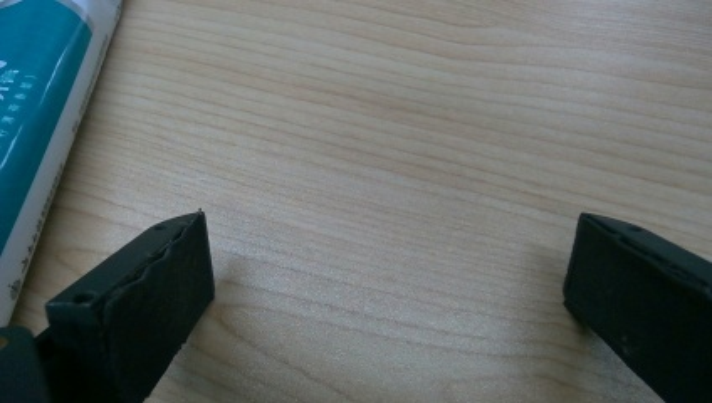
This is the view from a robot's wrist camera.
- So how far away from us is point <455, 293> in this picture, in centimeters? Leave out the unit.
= 10
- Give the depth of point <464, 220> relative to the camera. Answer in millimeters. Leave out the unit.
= 110
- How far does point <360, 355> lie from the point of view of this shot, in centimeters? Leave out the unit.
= 9
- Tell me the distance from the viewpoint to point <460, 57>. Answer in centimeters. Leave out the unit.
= 14
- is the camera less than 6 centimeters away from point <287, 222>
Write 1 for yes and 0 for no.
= 0
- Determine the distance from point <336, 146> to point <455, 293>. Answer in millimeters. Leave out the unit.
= 58
